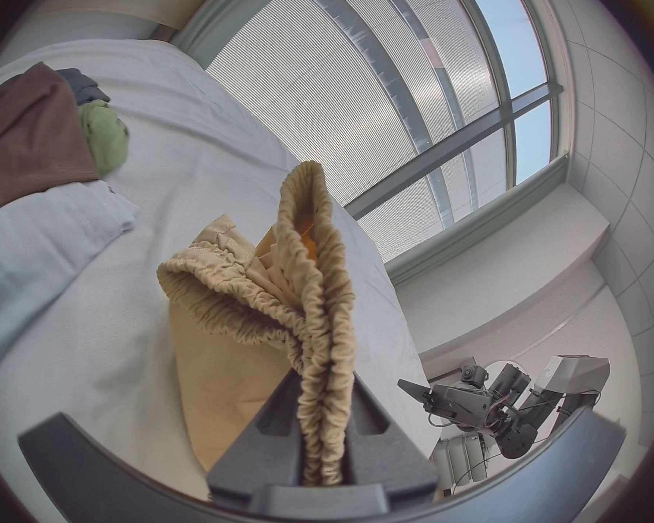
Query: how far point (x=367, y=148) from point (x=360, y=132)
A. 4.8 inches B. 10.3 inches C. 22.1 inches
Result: A
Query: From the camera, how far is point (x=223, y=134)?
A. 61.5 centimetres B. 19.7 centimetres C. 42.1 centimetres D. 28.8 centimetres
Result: C
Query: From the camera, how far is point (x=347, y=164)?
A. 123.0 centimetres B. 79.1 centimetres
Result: A
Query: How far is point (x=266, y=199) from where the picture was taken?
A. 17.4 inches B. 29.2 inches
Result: A
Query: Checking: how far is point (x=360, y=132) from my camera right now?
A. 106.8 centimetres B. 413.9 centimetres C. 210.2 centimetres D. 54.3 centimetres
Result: A
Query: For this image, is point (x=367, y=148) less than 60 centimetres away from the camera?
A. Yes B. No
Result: B
